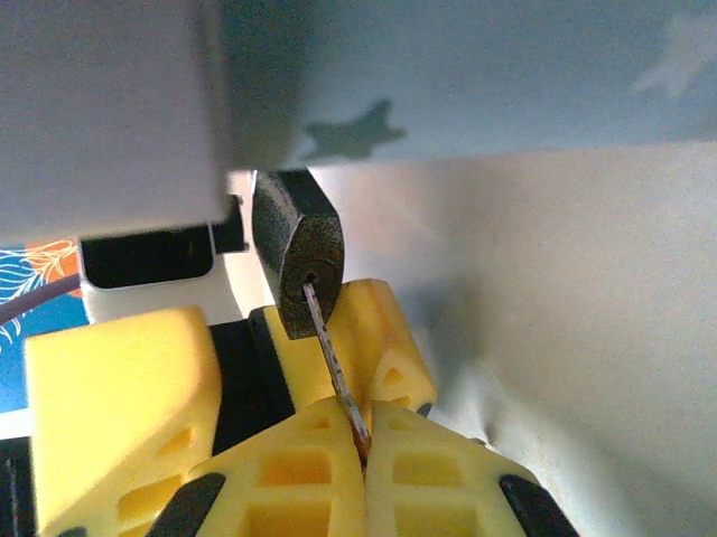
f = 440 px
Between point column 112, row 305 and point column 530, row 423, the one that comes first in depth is point column 530, row 423.
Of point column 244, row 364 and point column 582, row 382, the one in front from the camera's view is point column 582, row 382.
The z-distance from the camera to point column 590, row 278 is 3 inches.
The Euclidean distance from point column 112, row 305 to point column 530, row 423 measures 5 inches.
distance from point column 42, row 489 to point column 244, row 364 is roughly 3 inches
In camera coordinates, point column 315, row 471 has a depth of 3 inches.
